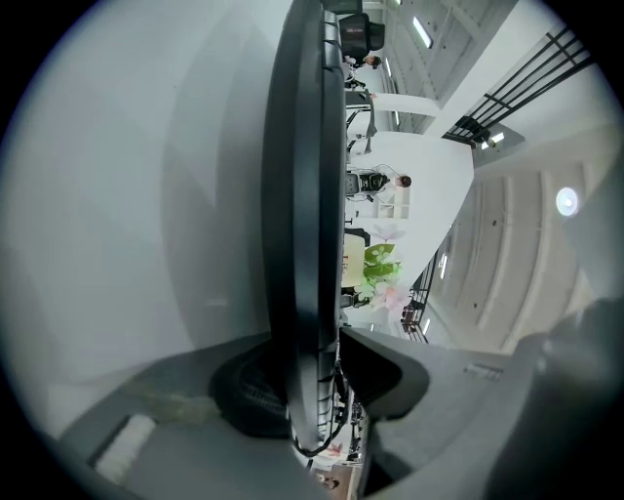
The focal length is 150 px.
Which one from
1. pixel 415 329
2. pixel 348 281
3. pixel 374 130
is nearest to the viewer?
pixel 348 281

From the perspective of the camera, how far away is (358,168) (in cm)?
252.8

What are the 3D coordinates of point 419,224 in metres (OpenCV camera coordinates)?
(2.075, -0.575, 2.543)

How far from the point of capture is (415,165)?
2276mm

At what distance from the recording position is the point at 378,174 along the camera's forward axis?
8.129 ft

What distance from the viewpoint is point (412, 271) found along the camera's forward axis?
2815 millimetres

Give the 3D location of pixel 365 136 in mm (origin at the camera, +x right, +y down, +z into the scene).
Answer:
(708, -1666, 1714)

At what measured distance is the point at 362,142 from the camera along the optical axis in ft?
6.651

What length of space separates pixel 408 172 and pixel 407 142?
0.639 m

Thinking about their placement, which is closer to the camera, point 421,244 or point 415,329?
point 421,244

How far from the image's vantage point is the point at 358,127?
155.4 centimetres

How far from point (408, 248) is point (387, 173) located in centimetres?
154.8

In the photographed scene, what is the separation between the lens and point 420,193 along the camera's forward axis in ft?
7.844

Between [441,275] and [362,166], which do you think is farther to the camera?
[441,275]

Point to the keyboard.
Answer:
[302, 194]

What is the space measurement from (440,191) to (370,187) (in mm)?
1445

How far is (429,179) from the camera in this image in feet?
7.448

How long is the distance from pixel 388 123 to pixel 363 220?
11.796 ft
